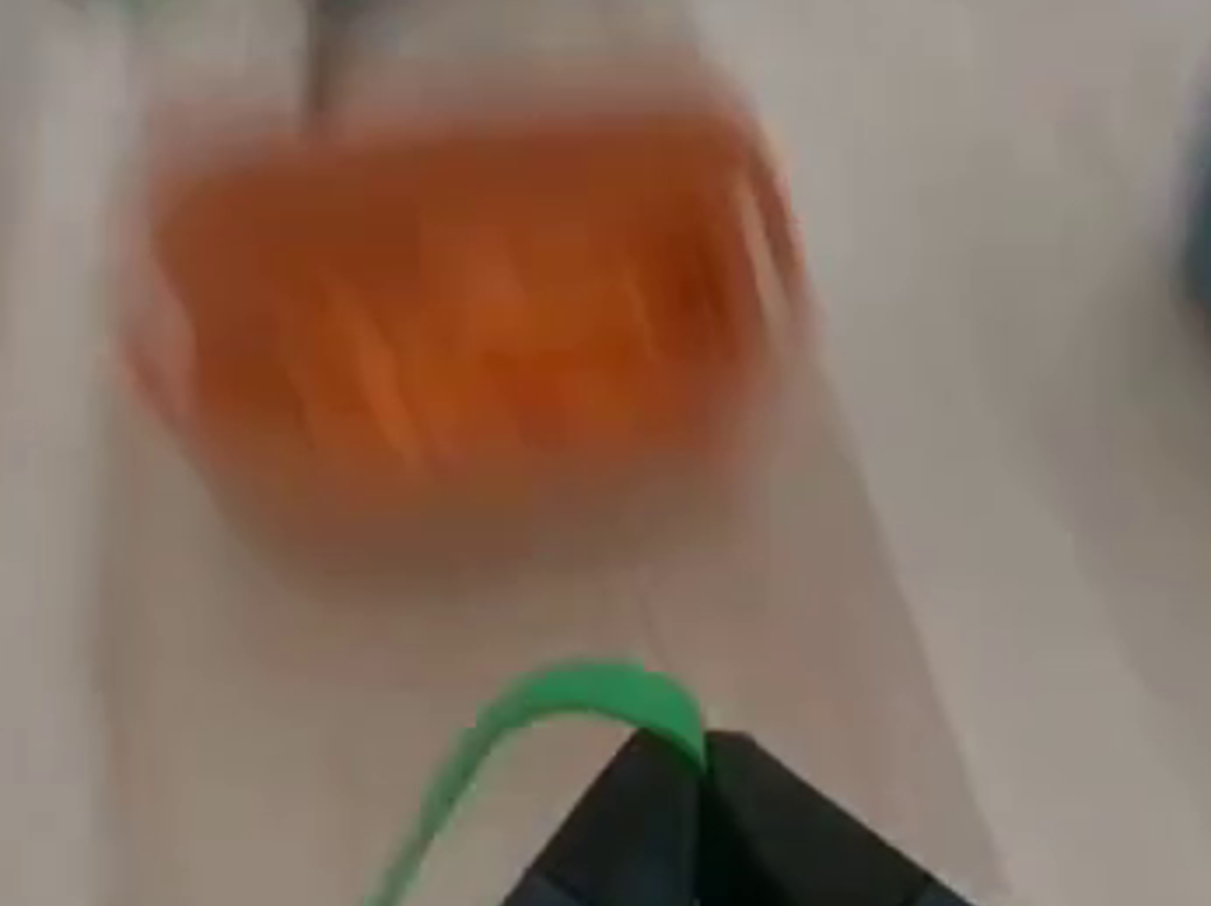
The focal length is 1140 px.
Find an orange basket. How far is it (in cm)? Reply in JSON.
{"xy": [460, 309], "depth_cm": 27.8}
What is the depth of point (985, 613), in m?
0.268
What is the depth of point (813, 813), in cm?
8.5
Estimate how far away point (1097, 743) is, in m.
0.251
